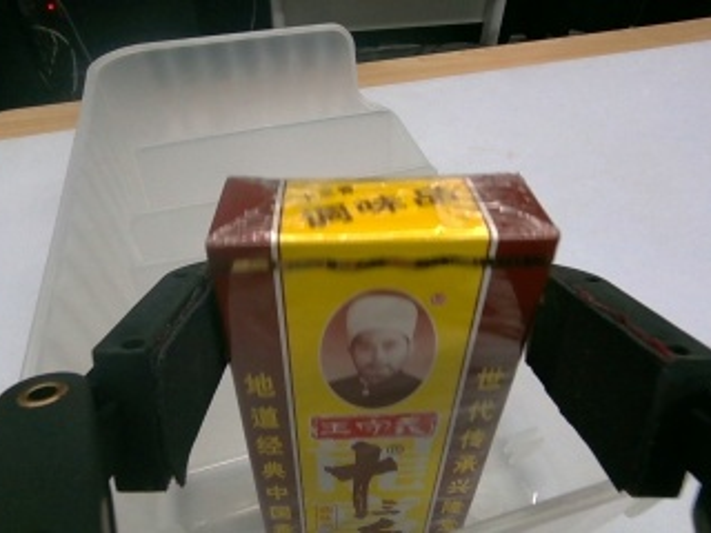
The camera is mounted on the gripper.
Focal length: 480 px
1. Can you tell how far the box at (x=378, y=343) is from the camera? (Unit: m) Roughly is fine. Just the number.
0.08
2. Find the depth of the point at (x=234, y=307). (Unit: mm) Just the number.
78
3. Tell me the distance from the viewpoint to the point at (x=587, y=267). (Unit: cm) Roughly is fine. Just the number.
26
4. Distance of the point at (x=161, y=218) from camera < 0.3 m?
Yes
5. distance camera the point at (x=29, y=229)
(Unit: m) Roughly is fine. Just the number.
0.27
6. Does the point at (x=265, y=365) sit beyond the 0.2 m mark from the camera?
No
